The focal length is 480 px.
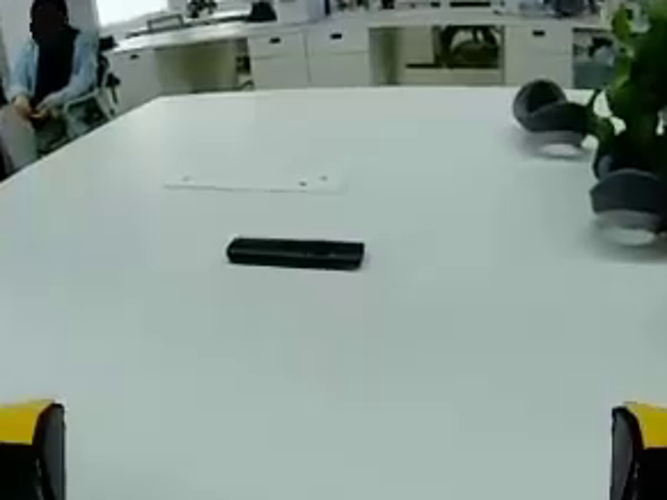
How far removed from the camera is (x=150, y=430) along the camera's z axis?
1.077 ft

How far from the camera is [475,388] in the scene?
0.338m

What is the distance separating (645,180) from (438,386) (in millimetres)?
300

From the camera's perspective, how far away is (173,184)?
0.730 metres

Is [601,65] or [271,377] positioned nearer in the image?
[271,377]

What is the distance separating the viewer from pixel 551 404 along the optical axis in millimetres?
311

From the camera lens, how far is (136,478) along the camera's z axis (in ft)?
0.951

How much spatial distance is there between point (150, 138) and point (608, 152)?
2.880 ft

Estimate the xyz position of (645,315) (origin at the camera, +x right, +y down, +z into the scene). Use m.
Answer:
(0.276, 0.066, 0.365)

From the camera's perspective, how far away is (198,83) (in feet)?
10.641

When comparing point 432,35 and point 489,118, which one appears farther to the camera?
point 432,35

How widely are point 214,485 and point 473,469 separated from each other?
0.544ft

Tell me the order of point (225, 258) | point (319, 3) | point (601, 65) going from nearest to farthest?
point (225, 258) → point (601, 65) → point (319, 3)

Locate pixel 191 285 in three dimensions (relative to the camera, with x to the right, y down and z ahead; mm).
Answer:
(-147, 39, 489)

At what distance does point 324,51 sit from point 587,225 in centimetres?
231.5

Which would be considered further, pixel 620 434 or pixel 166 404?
pixel 166 404

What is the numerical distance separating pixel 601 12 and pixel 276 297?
2.818 metres

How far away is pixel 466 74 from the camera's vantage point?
10.933 ft

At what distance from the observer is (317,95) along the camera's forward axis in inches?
44.74

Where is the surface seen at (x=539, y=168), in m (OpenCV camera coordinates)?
(0.300, -0.113, 0.651)

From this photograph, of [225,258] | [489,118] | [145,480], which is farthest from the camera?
[489,118]

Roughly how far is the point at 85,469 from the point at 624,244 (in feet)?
1.797

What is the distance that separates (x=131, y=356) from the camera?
1.315ft
